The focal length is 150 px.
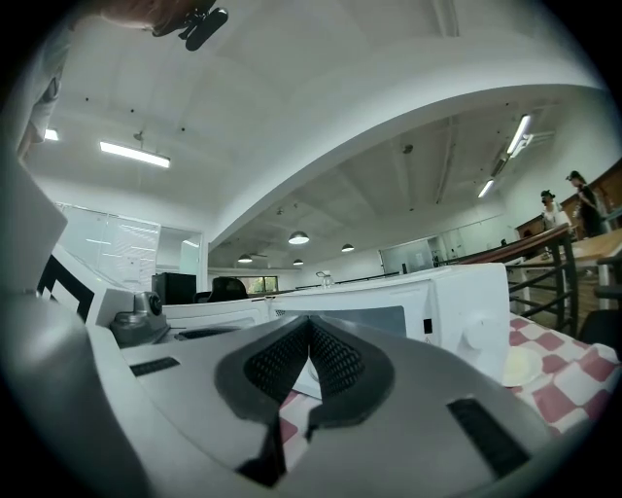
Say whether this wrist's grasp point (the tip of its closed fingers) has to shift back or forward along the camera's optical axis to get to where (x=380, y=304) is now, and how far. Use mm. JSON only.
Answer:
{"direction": "forward", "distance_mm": 98}

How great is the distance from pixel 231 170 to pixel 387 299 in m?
2.959

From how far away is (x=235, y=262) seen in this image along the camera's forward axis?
4689mm

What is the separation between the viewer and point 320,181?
2902 mm

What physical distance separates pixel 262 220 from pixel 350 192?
243.6cm

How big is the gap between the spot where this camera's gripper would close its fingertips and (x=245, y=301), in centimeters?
23.4

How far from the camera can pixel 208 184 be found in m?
2.422

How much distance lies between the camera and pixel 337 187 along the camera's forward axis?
3104mm

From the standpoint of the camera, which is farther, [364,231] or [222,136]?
[364,231]

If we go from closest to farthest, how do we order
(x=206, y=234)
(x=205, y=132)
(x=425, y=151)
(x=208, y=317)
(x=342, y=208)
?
(x=208, y=317) < (x=205, y=132) < (x=425, y=151) < (x=206, y=234) < (x=342, y=208)

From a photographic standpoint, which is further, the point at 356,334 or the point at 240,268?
the point at 240,268

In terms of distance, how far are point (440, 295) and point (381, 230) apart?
506.4 cm

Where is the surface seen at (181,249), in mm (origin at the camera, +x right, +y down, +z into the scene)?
(-2742, 73, 2482)

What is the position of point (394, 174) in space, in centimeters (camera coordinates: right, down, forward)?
(173.5, -151.0, 268.8)

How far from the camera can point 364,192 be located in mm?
3268

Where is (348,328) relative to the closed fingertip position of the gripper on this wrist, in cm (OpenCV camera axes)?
(3.0, 0.0, -2.1)

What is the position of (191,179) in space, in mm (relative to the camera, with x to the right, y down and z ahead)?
(-2282, -1267, 2191)

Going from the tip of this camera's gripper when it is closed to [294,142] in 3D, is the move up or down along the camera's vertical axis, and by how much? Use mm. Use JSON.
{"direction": "up", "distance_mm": 1250}

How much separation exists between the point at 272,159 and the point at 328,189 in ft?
5.522

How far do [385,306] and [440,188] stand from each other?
4.477 m

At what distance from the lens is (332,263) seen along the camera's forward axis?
547.7 centimetres

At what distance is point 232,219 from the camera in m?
2.200

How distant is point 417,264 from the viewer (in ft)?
13.827

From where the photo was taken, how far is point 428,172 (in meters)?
2.525

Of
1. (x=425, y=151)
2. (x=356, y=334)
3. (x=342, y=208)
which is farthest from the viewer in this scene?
(x=342, y=208)

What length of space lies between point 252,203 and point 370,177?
2.417 meters

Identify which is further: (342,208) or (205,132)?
(342,208)
